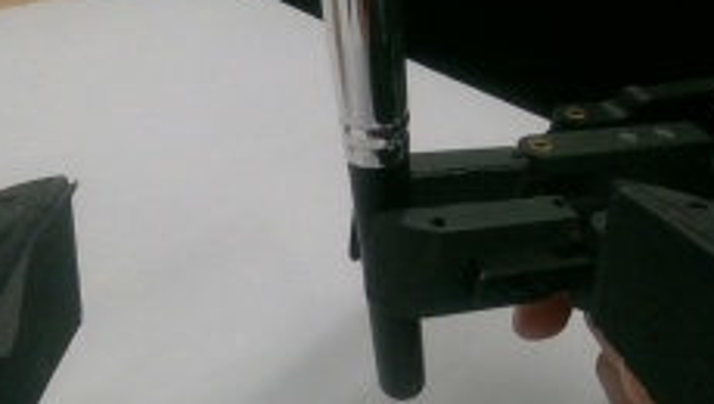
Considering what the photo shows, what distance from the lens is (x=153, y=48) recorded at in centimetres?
44.0

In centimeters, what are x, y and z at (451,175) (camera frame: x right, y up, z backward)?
(2.0, 0.6, -14.8)

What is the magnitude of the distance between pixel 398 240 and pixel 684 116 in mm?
97

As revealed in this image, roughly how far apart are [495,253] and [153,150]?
25.0 cm

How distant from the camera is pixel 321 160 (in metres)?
0.38

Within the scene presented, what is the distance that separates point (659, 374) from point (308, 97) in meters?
0.37

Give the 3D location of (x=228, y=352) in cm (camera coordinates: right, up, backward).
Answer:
(-4.9, -5.6, -25.1)

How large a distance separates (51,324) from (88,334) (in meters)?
0.18

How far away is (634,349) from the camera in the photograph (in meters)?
0.09

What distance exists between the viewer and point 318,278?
0.975 feet

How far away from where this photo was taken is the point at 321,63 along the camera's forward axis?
486mm

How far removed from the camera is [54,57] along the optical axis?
0.40 m

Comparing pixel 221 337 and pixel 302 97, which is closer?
pixel 221 337

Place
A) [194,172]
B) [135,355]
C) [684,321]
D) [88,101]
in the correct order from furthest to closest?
[88,101] > [194,172] > [135,355] > [684,321]

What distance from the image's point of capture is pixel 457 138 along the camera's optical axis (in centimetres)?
43.7

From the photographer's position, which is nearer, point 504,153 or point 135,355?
point 504,153

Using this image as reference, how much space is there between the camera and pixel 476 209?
0.448ft

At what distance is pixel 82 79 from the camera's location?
15.11 inches

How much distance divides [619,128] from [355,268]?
0.16 metres

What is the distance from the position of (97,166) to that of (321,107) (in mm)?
156

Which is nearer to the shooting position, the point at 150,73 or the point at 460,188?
the point at 460,188

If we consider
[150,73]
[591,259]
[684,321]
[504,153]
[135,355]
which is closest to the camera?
[684,321]

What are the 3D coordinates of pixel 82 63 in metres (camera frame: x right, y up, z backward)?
(-0.171, 0.086, -0.400)
